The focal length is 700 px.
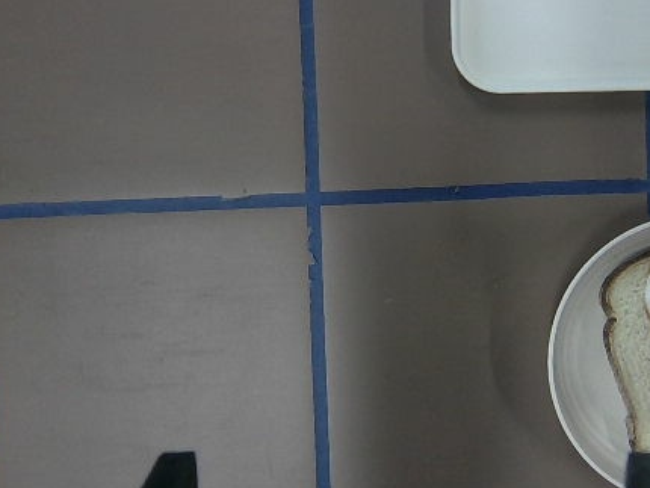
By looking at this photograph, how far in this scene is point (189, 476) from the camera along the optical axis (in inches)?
5.60

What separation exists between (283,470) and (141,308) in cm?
15.4

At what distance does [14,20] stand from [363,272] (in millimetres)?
304

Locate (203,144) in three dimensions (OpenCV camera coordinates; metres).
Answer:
(-0.086, -0.071, 0.499)

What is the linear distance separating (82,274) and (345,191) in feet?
0.645

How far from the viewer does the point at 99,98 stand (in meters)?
0.499

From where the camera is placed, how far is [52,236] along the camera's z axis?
507mm

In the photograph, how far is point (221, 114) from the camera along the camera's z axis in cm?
49.7

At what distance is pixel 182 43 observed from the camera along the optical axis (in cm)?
49.4

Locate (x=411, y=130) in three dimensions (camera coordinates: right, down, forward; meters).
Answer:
(0.062, -0.080, 0.492)

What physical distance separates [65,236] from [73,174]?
4.4 cm

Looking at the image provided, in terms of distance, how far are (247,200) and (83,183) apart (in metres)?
0.116

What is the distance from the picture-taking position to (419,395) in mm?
504

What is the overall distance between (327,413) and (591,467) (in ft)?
0.637

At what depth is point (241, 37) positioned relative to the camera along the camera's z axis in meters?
0.493

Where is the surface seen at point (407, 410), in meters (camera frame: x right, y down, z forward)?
(0.059, 0.119, 0.505)

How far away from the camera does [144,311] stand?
0.508 metres

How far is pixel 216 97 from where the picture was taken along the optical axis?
49.6 centimetres
